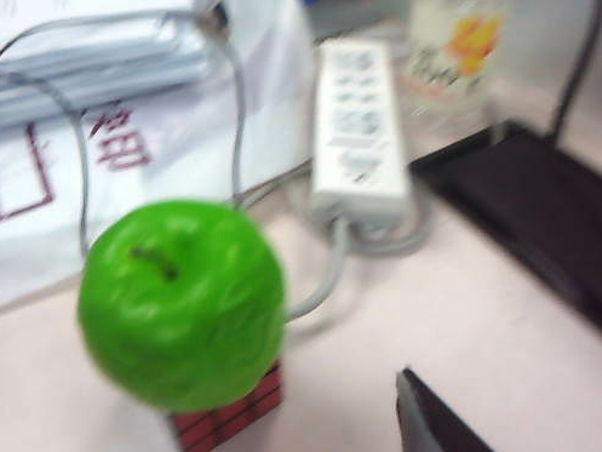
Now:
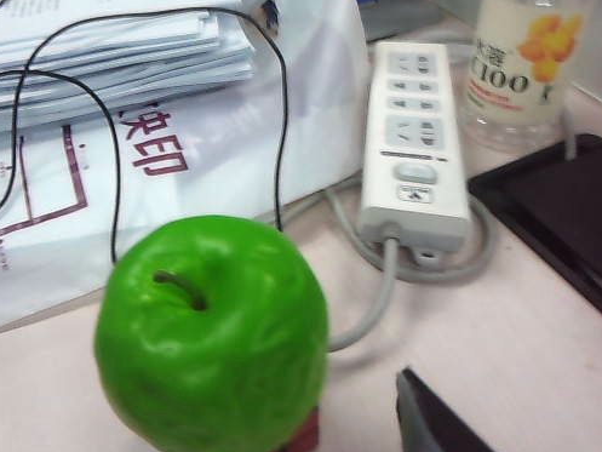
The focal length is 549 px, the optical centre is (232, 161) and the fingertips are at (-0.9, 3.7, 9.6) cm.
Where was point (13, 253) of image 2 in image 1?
out of view
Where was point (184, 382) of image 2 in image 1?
[162, 339]
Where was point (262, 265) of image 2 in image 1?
[225, 238]
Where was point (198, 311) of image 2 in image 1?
[170, 280]
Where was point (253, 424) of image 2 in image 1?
[223, 372]
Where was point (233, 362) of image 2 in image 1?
[203, 320]
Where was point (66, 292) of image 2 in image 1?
[38, 281]
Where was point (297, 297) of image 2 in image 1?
[257, 263]
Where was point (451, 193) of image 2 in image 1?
[392, 176]
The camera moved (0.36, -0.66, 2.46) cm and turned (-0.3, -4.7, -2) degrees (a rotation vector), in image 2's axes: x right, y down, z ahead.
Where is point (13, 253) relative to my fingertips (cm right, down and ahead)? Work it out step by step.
Same point in image 1: out of view, so can't triangulate
Depth by eye ≈ 32.9 cm
Right of the camera = (x - centre x) · depth / focal length = (13 - 232) · 32.9 / 549 = -13.1 cm
Down from the camera = (y - centre y) · depth / focal length = (253 - 161) · 32.9 / 549 = 5.5 cm
From the fingertips = (right, down, depth) - fingertips = (-13.1, 5.5, 32.9) - (-0.9, 3.7, 9.6) = (-12.2, 1.8, 23.3) cm
Would the fingertips close on that exact spot? no
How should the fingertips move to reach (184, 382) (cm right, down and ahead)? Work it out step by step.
Same point in image 1: (162, 339)
Lens distortion: small
With the camera's turn undone = (162, 339) rotated by (0.3, 4.7, 2) degrees = (201, 333)
Disparity in y = 333 - 382 = -49 px
Pixels from centre = 333 - 161 = 172 px
Depth = (focal length · move down - pixels from centre · move ahead) / disparity = (549 · (-0.66) - 172 · 2.46) / (-49) = (-362.34 - 423.12) / (-49) = -785.46 / (-49) = 16.0 cm
Right of the camera = (x - centre x) · depth / focal length = (184 - 232) · 16.0 / 549 = -1.4 cm
Down from the camera = (y - centre y) · depth / focal length = (382 - 161) · 16.0 / 549 = 6.4 cm
From the fingertips = (right, down, depth) - fingertips = (-1.4, 6.4, 16.0) - (-0.9, 3.7, 9.6) = (-0.5, 2.7, 6.4) cm
Would the fingertips close on that exact spot? no
